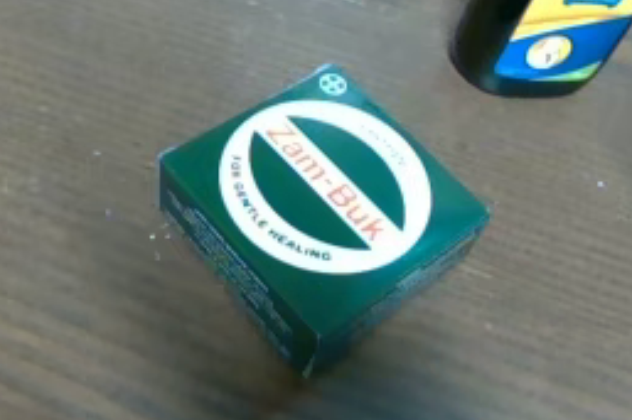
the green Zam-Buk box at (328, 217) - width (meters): 0.063
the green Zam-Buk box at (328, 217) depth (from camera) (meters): 0.204
